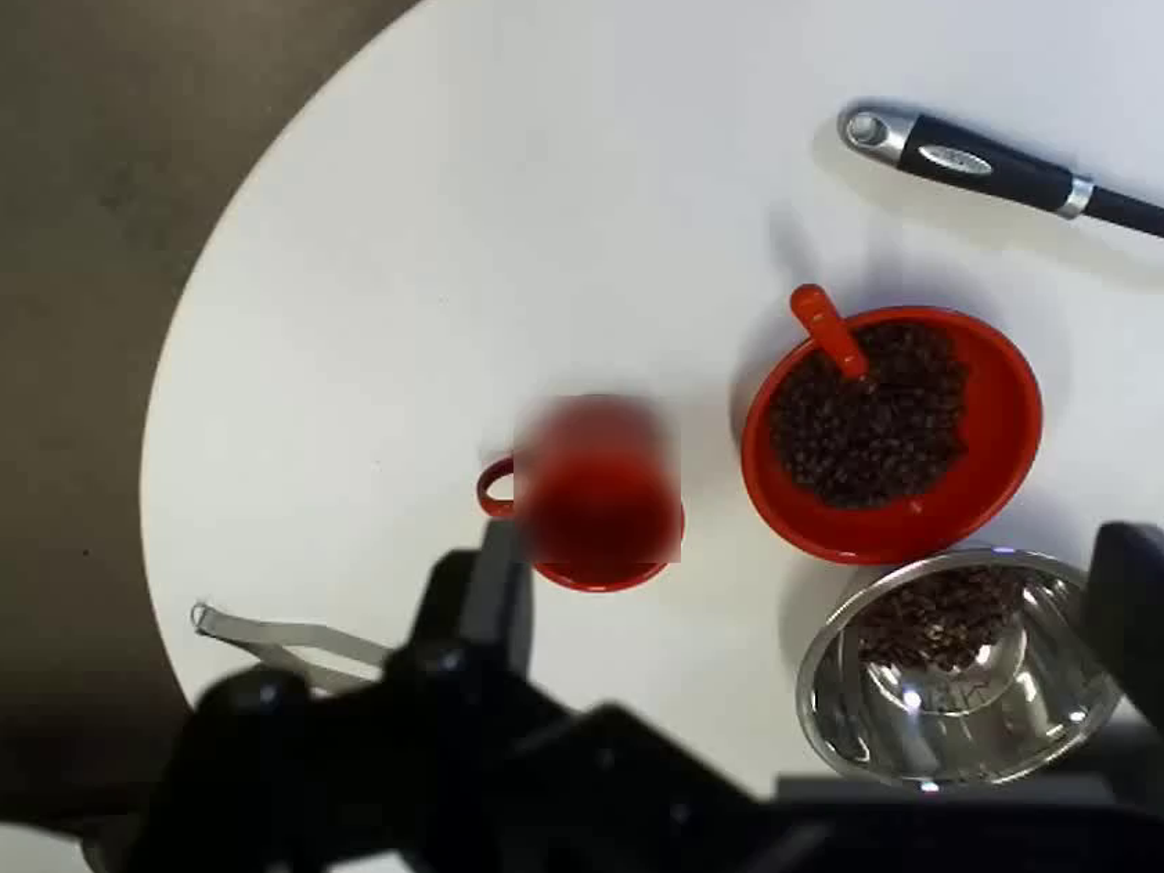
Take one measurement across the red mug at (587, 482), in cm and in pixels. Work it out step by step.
Physical size ≈ 11.5 cm
Edge pixels: (536, 426), (663, 566)
Size in the image = √((663 − 536)² + (566 − 426)²) = 189 px
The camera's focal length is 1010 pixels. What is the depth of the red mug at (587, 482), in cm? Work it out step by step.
Depth = focal length × physical size / size in the image = 1010 × 11.5 / 189 = 61.5 cm
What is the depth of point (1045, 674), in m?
0.707
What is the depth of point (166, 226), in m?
1.364
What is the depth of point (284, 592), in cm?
67.8
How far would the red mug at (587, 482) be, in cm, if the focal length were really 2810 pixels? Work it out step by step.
Depth = focal length × physical size / size in the image = 2810 × 11.5 / 189 = 171.0 cm
